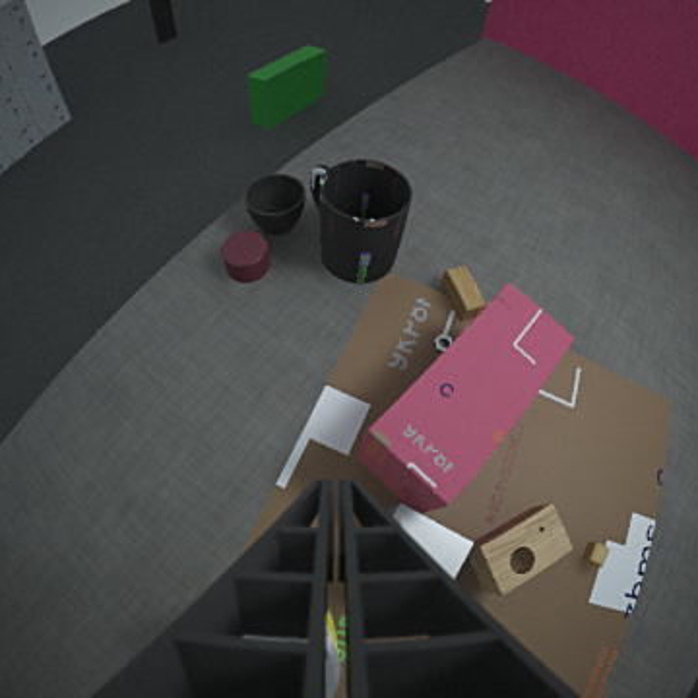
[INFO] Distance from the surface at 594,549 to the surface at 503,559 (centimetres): 10.5
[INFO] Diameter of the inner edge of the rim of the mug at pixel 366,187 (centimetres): 7.7
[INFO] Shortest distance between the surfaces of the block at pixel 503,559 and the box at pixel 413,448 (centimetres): 4.9
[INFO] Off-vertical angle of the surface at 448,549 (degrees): 90
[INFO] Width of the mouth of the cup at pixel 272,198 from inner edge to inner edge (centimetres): 5.8
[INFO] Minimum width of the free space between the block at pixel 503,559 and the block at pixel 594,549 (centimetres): 3.5
